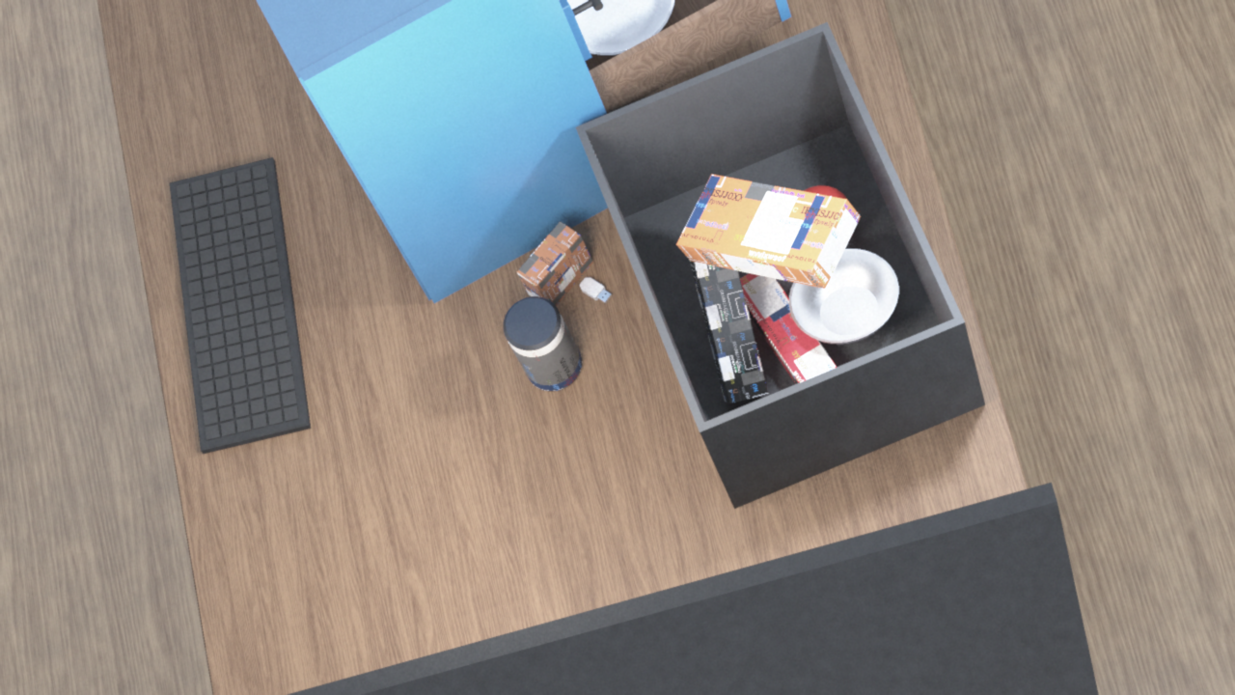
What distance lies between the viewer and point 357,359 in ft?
12.571

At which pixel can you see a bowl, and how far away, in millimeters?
(847, 299), 3707 millimeters

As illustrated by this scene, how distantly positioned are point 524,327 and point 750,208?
11.35 inches

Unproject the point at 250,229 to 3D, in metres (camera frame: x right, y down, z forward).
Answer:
(-0.434, -0.140, 3.912)

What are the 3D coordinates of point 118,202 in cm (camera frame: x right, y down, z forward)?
(-77.1, -22.4, 511.0)

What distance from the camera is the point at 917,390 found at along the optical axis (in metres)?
3.560

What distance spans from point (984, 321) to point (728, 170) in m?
1.009

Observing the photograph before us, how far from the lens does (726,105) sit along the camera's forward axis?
369.9cm

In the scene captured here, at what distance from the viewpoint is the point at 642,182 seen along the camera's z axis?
378.1 centimetres

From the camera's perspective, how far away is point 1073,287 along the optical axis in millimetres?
4732

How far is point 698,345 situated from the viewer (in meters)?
3.749

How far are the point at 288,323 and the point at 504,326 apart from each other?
1.027 ft

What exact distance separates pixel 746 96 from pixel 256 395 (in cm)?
66.5

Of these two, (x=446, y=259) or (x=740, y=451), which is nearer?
(x=740, y=451)

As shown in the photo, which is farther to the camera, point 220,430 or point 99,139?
point 99,139

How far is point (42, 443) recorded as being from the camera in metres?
4.961

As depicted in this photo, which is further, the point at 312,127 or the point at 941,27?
the point at 941,27

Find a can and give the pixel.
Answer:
(542, 344)

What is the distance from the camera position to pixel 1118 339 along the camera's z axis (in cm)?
468.5
